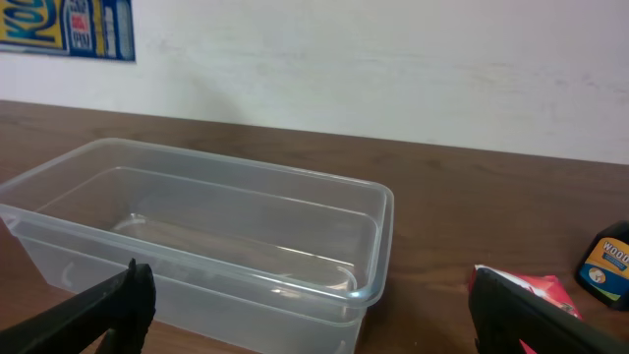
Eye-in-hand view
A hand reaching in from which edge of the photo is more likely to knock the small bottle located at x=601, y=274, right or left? Right.
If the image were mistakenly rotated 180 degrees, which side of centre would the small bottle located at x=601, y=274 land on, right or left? Left.
